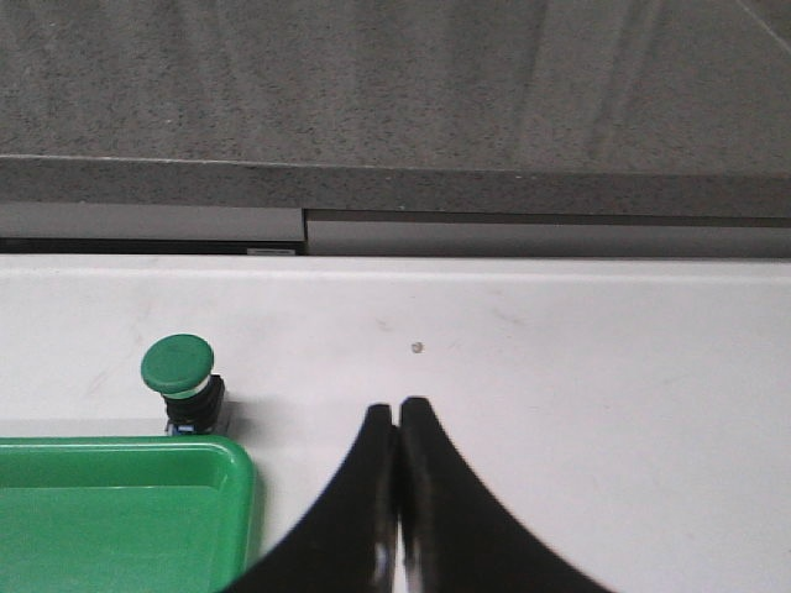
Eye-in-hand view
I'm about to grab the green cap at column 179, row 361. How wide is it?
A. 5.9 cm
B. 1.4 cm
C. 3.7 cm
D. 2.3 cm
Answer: C.
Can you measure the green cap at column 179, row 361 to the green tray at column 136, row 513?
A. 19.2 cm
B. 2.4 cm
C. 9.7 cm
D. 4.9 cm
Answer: C.
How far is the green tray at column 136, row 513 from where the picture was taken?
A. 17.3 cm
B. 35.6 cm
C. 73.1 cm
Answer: B.
